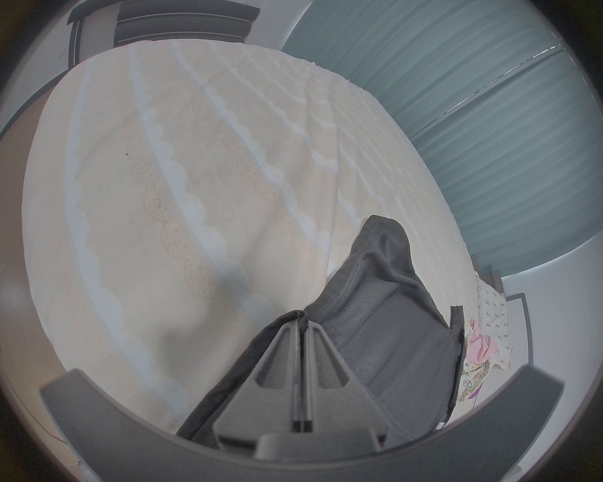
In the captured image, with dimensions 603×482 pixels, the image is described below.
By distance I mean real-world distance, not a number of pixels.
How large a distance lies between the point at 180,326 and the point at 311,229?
0.399 ft

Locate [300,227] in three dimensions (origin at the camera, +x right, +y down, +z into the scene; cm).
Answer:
(0.0, -1.2, 14.1)

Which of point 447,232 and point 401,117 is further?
point 401,117

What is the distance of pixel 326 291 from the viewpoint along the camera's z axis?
0.409 feet

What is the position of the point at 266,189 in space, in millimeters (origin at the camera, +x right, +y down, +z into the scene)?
(-29, -44, 134)

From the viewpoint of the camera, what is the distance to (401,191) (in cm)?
32.5

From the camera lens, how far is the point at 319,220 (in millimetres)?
153

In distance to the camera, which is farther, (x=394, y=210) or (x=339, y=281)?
(x=394, y=210)

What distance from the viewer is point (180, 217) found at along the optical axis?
0.091m

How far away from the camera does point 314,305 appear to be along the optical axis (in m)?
0.114

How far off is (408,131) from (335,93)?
1.159 meters

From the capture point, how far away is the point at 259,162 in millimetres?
139

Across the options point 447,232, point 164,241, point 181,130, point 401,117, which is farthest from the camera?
point 401,117

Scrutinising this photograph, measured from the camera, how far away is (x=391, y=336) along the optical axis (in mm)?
150

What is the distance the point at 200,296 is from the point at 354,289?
4.48 inches

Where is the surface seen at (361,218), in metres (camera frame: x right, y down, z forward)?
(0.075, -0.028, 0.195)

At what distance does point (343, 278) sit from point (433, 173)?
159.0cm

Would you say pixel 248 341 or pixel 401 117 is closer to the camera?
pixel 248 341

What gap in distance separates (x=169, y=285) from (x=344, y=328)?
0.398ft

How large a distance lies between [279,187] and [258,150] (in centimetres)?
4.6

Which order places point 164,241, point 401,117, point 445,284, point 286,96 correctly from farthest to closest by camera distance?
point 401,117 > point 445,284 > point 286,96 > point 164,241

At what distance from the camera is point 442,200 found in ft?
2.455

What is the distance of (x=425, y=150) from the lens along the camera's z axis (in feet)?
3.418
